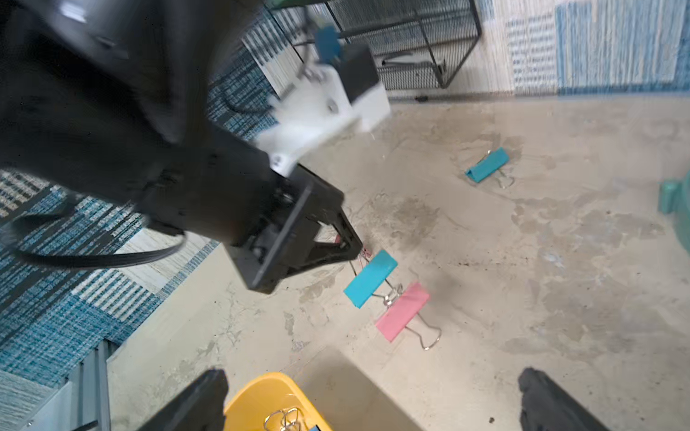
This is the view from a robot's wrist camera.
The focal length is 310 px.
### How far do you reckon the surface at column 409, row 269 is from the surface at column 465, row 378? Reply in plain English.
The surface at column 409, row 269 and the surface at column 465, row 378 are 13.3 centimeters apart.

### Where along the depth axis is the surface at column 409, row 269, counting from the camera? Reply in plain English.
The camera's distance to the surface at column 409, row 269 comes out to 37.3 centimeters.

### What's the 3D distance the surface at column 477, row 99 to the surface at column 37, row 50? Reply in plain English.
As the crow flies, the surface at column 477, row 99 to the surface at column 37, row 50 is 56.7 centimeters.

### Depth to the surface at column 42, row 240, please. Reply in plain English.
The surface at column 42, row 240 appears at a camera distance of 57.2 centimeters.

### What's the z-distance of the surface at column 465, row 378 from the camera? Reply in plain English.
Relative to the camera, the surface at column 465, row 378 sits at a depth of 26.4 centimeters.

### Assess if the surface at column 477, row 99 is at a larger distance from the camera than the surface at column 167, row 137.
yes

